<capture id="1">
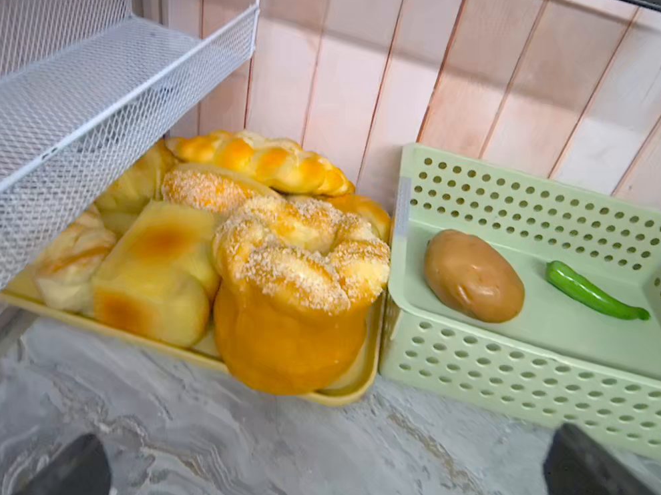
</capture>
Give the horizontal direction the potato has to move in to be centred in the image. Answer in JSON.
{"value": "left"}
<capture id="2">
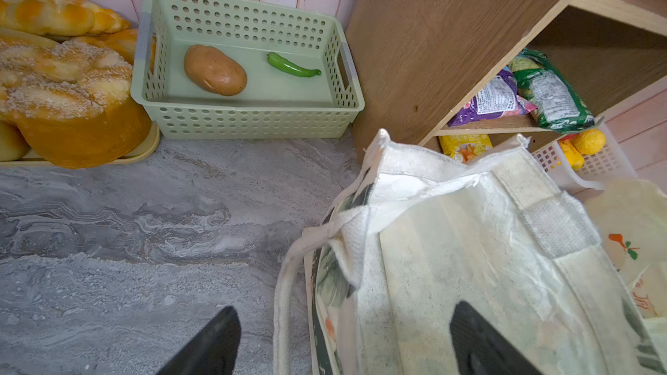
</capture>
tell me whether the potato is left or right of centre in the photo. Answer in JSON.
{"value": "left"}
